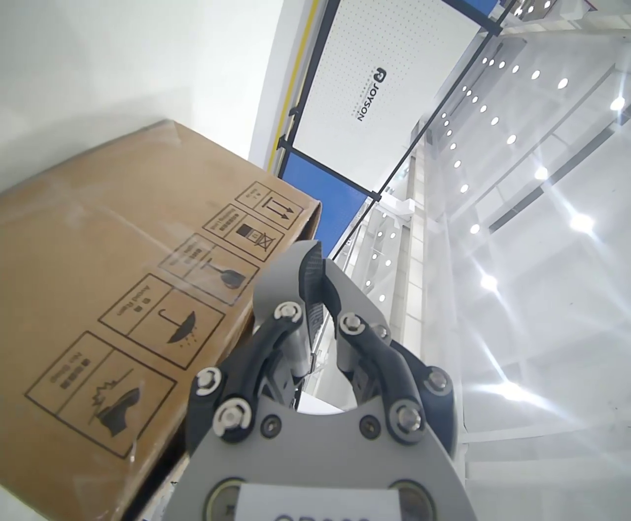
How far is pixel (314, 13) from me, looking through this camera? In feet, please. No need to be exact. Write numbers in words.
five feet
